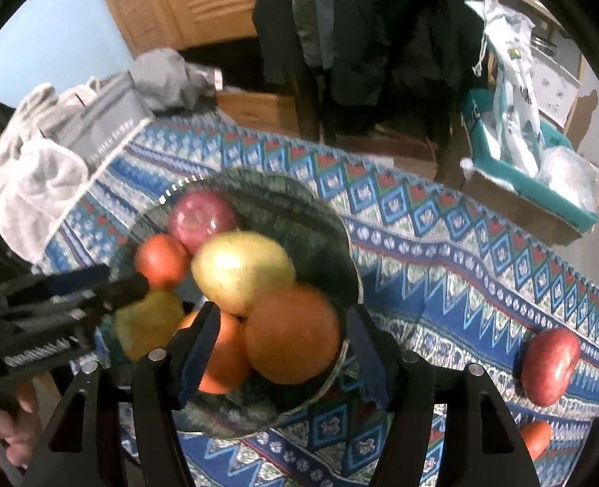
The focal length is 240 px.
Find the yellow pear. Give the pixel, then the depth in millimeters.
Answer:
(245, 271), 164 millimeters

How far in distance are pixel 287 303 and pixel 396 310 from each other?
96mm

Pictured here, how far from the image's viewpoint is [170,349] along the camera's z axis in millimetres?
74

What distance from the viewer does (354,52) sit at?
31.9 cm

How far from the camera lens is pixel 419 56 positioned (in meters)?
0.340

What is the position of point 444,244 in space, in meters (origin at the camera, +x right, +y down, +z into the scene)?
(0.126, 0.001, 0.185)

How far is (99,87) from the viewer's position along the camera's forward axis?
0.359 metres

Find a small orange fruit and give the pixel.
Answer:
(534, 438)

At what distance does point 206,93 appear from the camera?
69.1 centimetres

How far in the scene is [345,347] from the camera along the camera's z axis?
5.58 inches

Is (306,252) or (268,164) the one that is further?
(268,164)

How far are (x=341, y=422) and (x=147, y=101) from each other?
2.658 ft

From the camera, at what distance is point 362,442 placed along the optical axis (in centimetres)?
12.3

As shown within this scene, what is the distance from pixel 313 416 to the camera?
154 millimetres

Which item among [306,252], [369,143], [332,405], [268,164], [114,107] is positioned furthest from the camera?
[369,143]

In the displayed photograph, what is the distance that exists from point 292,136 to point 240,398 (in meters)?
0.740

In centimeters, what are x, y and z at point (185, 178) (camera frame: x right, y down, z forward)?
(-15.7, -9.1, 30.4)

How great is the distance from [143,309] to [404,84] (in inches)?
22.94

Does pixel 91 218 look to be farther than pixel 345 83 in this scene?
No
